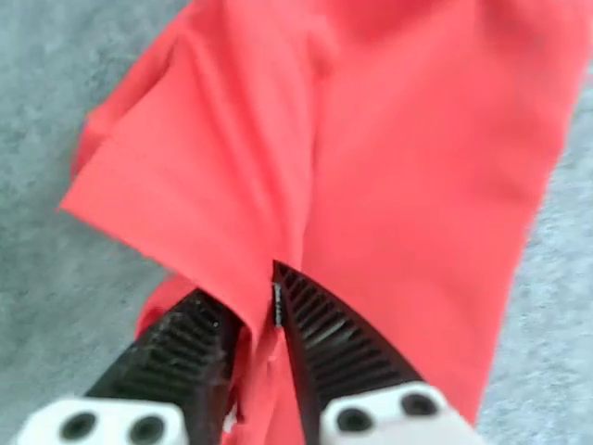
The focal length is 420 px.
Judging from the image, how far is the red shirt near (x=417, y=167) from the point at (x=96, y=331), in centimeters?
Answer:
about 15.2 centimeters
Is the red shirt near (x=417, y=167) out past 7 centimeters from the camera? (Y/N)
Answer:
Y
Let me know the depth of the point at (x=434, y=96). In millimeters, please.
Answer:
about 155 millimeters
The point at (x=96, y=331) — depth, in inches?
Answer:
about 7.3 inches
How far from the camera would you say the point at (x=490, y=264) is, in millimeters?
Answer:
about 178 millimeters
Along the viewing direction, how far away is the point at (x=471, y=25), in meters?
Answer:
about 0.147 meters
